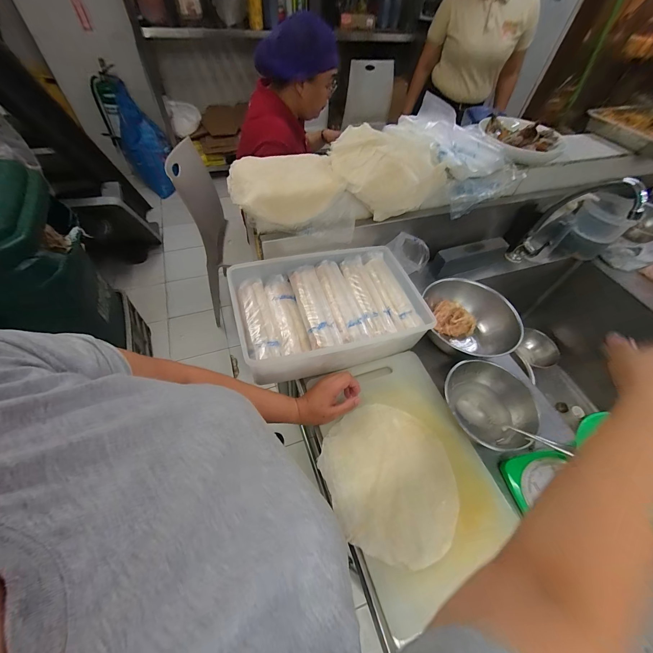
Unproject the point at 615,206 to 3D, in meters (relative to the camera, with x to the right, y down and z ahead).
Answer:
(0.853, -0.355, 0.836)

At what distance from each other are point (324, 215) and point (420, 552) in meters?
0.61

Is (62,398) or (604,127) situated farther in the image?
(604,127)

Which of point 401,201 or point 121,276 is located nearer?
point 401,201

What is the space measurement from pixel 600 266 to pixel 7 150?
6.419 feet

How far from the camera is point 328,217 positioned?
1.980ft

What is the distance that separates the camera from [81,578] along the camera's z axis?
0.435ft

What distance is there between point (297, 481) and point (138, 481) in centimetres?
12.5

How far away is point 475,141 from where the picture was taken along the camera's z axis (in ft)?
2.08

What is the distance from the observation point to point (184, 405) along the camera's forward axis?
9.44 inches

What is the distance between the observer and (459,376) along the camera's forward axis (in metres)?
0.59

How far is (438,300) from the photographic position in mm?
721

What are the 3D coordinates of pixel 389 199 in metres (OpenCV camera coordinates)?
(0.131, -0.265, 0.593)

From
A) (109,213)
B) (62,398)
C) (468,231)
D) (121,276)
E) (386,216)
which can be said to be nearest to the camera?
(62,398)

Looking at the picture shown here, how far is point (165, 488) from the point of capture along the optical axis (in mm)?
189

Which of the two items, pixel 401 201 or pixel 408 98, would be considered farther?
pixel 408 98

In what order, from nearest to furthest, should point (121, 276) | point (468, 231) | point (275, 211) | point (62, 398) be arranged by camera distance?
point (62, 398) < point (275, 211) < point (468, 231) < point (121, 276)

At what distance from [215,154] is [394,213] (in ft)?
7.88

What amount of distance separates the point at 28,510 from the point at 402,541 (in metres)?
0.45

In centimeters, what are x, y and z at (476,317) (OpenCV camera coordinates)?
(36.2, -2.1, 68.5)

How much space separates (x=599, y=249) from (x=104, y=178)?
7.241ft

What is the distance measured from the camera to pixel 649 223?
2.931 feet

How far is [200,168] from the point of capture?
122.7 centimetres
